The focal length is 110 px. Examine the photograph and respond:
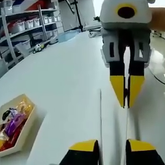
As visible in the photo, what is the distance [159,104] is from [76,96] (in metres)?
0.19

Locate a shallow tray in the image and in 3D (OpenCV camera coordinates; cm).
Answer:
(30, 123), at (-12.0, 8.4, 21.6)

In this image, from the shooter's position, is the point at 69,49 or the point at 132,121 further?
the point at 69,49

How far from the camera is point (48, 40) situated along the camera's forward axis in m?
1.33

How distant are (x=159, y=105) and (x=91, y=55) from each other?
393mm

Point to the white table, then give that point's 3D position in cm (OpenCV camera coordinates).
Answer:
[66, 76], at (-5.8, -2.4, 39.5)

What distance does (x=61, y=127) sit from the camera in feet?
0.67

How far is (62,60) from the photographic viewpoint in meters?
0.57

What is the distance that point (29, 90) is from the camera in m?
0.39

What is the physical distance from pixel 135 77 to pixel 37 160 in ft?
0.72

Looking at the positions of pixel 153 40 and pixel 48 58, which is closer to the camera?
pixel 48 58

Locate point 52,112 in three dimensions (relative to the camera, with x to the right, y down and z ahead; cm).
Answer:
(-7.3, 6.9, 25.1)

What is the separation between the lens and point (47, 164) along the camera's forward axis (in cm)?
14.4

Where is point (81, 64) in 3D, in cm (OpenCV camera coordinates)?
(-0.5, -7.0, 44.3)

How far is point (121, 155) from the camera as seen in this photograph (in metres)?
0.13

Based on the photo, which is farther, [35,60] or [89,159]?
[35,60]

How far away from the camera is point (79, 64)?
1.472 ft

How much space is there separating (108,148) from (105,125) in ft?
0.15

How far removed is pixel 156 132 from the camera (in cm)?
13.3
